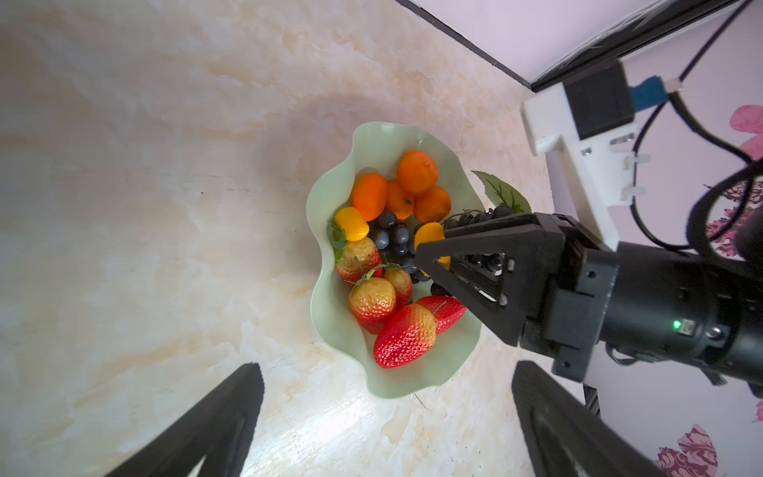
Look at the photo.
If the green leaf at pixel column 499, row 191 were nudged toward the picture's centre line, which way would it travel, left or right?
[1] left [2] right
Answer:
[1]
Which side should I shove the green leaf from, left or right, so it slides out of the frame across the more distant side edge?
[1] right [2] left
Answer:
[1]
